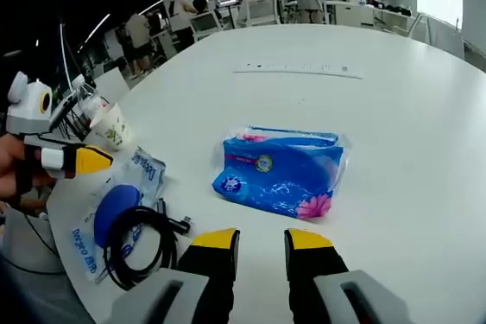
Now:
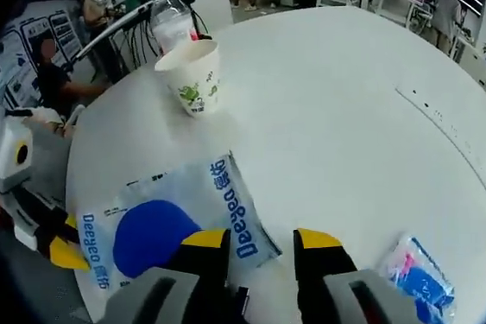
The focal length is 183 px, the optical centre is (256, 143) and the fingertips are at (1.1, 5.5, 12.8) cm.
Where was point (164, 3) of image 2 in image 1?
[82, 92]
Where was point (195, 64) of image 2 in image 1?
[108, 114]
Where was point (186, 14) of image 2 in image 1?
[96, 94]
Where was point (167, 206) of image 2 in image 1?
[116, 188]
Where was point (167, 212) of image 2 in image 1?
[117, 190]
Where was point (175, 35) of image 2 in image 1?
[94, 108]
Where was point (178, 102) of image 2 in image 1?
[107, 142]
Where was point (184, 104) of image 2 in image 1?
[111, 143]
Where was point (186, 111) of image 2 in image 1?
[114, 148]
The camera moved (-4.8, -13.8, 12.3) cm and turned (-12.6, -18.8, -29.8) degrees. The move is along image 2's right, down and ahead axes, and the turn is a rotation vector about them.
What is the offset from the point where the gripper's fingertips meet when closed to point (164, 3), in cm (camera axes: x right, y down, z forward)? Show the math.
Same point in image 1: (82, 92)
Lens distortion: too large to triangulate
Depth by eye ~ 15.3 cm
Right of the camera ~ -11.3 cm
Down from the camera ~ -17.1 cm
From the fingertips = (right, down, depth) - fingertips = (-11.3, -17.1, 15.3) - (1.1, 5.5, 12.8) = (-12.4, -22.6, 2.5) cm
Would the fingertips close on that exact spot? no
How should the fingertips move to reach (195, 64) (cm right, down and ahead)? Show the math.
Same point in image 1: (108, 114)
Lens distortion: too large to triangulate
Depth by eye ~ 16.0 cm
Right of the camera ~ -6.0 cm
Down from the camera ~ -7.7 cm
From the fingertips = (right, down, depth) - fingertips = (-6.0, -7.7, 16.0) - (1.1, 5.5, 12.8) = (-7.1, -13.2, 3.2) cm
Would the fingertips close on that exact spot? no
